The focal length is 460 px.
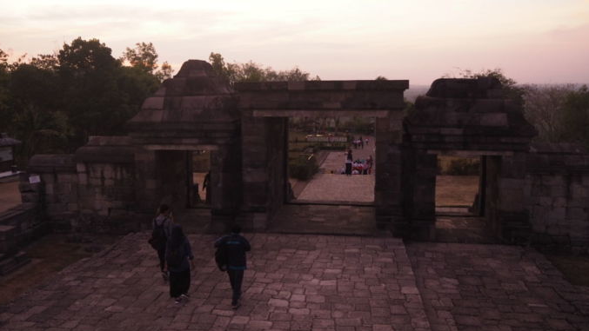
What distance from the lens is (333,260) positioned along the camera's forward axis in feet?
34.1

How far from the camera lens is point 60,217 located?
14.4 meters

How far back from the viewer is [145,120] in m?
12.8

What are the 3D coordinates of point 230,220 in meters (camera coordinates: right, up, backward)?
(-1.77, -1.53, -12.85)

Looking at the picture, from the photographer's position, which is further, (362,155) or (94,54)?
(362,155)

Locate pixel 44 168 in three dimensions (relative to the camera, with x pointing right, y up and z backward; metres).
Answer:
(-7.77, -0.11, -14.22)

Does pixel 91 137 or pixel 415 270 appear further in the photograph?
pixel 91 137

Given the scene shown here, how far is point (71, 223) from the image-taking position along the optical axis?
14371 mm

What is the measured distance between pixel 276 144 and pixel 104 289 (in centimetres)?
696

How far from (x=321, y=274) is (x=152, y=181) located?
6030mm

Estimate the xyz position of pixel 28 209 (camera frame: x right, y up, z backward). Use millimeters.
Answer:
(-7956, -1325, -13651)

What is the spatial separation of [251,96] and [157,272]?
5.15 m

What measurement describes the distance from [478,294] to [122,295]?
699cm

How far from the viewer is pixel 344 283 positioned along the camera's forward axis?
29.7ft

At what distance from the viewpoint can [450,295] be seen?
9.32 metres

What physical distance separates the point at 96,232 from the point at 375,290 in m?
9.42

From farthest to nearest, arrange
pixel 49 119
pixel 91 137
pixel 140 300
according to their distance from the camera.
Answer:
pixel 49 119
pixel 91 137
pixel 140 300

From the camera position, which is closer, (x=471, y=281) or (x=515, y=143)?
(x=471, y=281)

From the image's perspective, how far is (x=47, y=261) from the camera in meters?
12.1

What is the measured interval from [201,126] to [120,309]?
5.81 meters

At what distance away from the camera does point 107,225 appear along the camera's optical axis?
46.5ft

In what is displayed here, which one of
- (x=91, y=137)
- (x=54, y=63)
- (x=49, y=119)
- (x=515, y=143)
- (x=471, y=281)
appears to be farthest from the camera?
(x=54, y=63)

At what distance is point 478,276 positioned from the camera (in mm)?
10272
